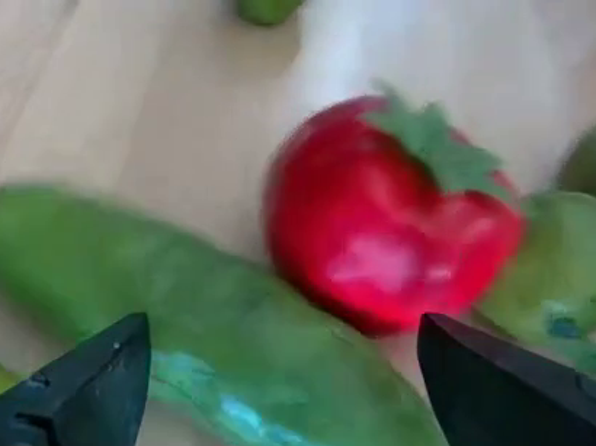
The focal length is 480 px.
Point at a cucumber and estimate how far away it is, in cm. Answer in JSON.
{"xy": [275, 376], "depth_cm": 11.3}
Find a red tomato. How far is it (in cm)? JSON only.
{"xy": [391, 249], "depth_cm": 11.7}
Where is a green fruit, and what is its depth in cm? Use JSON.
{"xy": [585, 259], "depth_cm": 13.3}
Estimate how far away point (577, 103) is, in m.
0.222
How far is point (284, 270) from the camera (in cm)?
14.1
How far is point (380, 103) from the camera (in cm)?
12.9
